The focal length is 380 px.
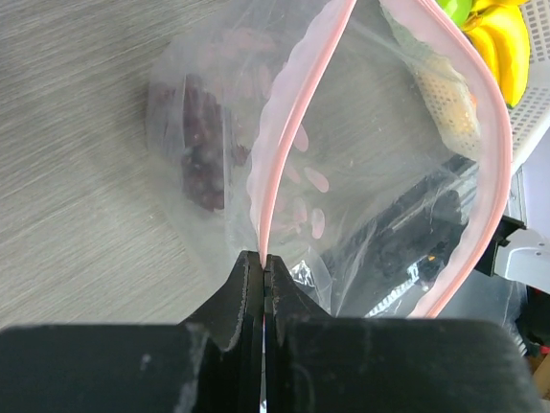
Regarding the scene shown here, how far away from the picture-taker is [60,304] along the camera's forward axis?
1.211 ft

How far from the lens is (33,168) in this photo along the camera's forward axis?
336 millimetres

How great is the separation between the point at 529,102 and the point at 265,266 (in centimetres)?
67.0

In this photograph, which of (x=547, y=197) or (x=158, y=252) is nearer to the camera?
(x=158, y=252)

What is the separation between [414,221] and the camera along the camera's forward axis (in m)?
0.619

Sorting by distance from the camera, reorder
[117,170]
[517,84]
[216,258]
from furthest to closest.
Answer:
[517,84], [216,258], [117,170]

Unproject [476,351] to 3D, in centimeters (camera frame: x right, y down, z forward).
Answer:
(1.8, 1.3, 3.3)

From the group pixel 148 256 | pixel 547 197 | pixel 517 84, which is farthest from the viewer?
pixel 547 197

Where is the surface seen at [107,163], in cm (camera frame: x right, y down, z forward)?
(-16.5, -4.2, 36.8)

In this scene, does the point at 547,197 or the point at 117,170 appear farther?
the point at 547,197

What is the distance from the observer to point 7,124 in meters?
0.321

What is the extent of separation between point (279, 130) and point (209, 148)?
0.966ft

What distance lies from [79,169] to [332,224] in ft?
1.062

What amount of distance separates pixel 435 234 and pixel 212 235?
0.394 meters

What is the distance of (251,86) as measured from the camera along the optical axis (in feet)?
1.405

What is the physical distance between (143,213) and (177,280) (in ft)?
0.293

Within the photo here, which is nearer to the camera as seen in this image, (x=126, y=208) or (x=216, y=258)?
(x=126, y=208)

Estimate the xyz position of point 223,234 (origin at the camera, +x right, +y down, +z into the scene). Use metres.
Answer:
(-0.059, 0.032, 0.436)

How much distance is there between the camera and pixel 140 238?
1.306 ft

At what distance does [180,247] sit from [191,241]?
0.013m

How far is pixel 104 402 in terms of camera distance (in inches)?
1.16

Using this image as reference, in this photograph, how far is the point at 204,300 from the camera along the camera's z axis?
0.452 meters

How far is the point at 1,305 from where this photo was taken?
342mm
